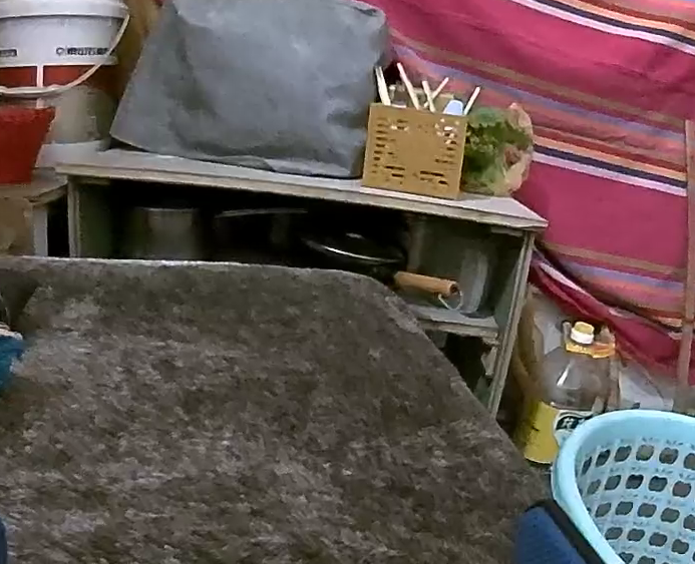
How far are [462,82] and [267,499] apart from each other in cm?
112.8

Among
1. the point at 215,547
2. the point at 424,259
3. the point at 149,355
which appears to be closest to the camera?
the point at 215,547

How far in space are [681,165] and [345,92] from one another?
880 millimetres

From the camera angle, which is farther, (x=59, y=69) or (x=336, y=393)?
(x=59, y=69)

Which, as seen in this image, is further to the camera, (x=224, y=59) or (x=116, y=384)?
(x=224, y=59)

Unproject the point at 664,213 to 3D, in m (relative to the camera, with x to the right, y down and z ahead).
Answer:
(0.760, -0.170, 1.331)

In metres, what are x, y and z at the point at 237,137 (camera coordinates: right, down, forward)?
(-0.181, -0.245, 1.010)

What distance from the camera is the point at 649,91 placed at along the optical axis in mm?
1256

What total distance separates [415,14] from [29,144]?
797 millimetres

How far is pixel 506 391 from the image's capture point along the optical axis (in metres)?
1.323

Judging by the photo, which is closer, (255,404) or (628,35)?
(255,404)

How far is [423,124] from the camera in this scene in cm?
92.8

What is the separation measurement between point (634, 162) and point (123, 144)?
1.125 metres

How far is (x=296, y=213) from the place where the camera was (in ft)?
3.559

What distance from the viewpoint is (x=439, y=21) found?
1198 millimetres

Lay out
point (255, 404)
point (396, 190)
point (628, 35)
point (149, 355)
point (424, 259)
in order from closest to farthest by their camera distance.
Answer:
point (255, 404), point (149, 355), point (396, 190), point (424, 259), point (628, 35)

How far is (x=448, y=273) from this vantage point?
1047mm

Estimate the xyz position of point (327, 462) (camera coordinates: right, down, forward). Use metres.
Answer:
(-0.010, 0.098, 0.327)

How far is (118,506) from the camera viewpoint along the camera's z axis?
0.265 m

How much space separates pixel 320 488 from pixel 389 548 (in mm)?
55

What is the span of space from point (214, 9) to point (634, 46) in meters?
0.908

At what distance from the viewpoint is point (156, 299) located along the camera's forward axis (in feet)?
1.734

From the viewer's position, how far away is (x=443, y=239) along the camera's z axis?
1.044 meters
